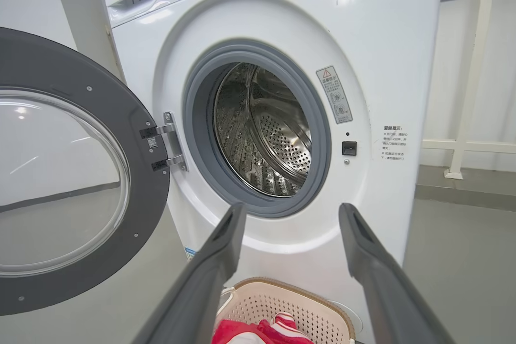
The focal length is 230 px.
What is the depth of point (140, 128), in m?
0.489
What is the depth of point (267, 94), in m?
0.800
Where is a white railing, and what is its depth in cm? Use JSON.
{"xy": [458, 145], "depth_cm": 106.3}
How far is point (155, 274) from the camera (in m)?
0.849
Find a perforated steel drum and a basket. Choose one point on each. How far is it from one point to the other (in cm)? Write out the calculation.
Perforated steel drum: at (260, 125), depth ≈ 87.1 cm
Basket: at (263, 296), depth ≈ 59.2 cm
Offset in the image plane ≈ 51.3 cm
Depth offset = 87.1 - 59.2 = 27.9 cm
Total distance = √(offset in the image plane² + depth offset²) = √(51.3² + 27.9²) = 58.4 cm
